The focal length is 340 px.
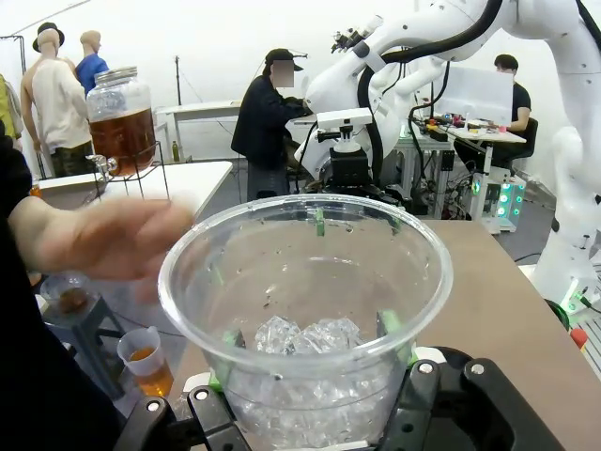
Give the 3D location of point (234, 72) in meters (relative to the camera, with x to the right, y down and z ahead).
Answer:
(-0.878, -2.041, 3.627)

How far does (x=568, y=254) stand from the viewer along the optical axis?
58.2 cm

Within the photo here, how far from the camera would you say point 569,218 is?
56.6cm

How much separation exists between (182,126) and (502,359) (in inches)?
163.37

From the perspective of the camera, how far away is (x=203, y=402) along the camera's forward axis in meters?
0.105

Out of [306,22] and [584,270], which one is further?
[306,22]

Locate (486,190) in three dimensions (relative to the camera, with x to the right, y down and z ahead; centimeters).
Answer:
(142.1, -42.7, 241.3)

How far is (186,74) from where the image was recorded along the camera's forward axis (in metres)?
3.561

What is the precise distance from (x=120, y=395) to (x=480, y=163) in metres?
2.836

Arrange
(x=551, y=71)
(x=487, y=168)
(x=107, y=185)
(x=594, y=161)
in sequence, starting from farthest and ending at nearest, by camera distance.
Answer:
(x=551, y=71), (x=487, y=168), (x=107, y=185), (x=594, y=161)

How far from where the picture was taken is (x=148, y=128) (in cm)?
71.0

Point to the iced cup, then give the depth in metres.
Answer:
(305, 282), 0.176 metres

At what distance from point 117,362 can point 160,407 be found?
1655 mm

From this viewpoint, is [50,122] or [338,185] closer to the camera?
[338,185]

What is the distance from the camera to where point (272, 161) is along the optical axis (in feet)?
6.912

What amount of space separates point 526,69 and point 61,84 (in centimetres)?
433.2

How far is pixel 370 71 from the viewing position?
502 millimetres

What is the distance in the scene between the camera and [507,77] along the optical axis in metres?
1.767
